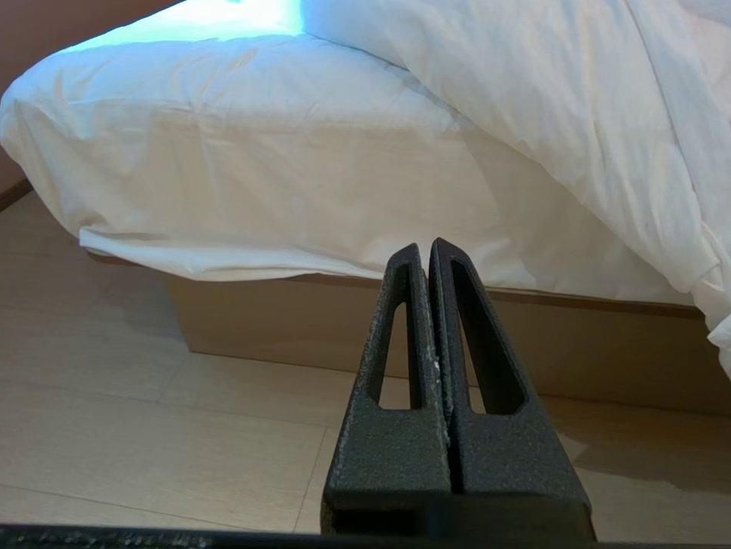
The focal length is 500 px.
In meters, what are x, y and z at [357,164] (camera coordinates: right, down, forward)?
(-0.008, -0.140, 0.629)

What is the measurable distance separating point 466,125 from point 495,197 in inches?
3.91

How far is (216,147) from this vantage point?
2.172ft

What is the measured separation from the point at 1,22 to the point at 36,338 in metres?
1.061

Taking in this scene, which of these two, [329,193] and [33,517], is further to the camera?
[33,517]

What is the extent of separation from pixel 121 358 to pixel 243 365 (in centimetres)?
26.5

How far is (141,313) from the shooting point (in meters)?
1.126

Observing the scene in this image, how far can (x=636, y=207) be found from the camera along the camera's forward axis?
0.432 metres

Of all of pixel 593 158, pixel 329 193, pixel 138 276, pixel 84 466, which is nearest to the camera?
pixel 593 158

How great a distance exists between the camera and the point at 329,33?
71.7 centimetres

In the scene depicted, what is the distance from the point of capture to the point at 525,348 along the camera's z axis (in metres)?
0.805

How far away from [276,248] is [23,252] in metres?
0.981

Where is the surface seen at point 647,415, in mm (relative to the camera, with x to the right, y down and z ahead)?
(510, 255, 850)

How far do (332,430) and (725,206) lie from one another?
69.2 cm

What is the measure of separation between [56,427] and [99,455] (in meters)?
0.125

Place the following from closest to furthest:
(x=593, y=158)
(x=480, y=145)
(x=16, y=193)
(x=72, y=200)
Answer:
(x=593, y=158) → (x=480, y=145) → (x=72, y=200) → (x=16, y=193)

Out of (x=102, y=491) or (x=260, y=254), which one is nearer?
(x=260, y=254)

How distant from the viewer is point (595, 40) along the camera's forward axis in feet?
1.530

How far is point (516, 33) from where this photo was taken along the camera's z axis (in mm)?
498

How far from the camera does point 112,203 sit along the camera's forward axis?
0.744 meters

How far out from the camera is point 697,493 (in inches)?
29.43

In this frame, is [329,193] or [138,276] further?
[138,276]

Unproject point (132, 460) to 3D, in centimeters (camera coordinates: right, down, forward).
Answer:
(-40.7, 32.5, 86.1)
